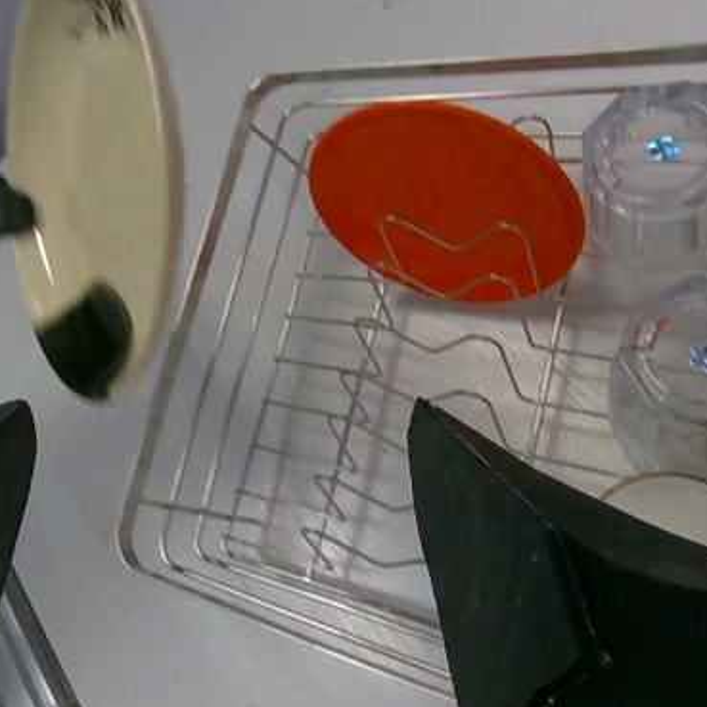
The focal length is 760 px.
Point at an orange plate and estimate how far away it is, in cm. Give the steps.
Pixel: (397, 169)
Edges: (322, 137), (574, 263)
Span in pixels = √((574 - 322)² + (263 - 137)²) = 282 px
Actual span ≈ 14.7 cm
Depth = focal length · actual span / span in pixels = 760 · 14.7 / 282 = 39.6 cm
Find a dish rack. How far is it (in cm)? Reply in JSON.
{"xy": [271, 502], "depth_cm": 49.7}
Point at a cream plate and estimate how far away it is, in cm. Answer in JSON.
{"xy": [96, 150], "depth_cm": 27.7}
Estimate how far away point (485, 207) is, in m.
0.39
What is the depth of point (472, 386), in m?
0.45
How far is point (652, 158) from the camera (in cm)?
33.3
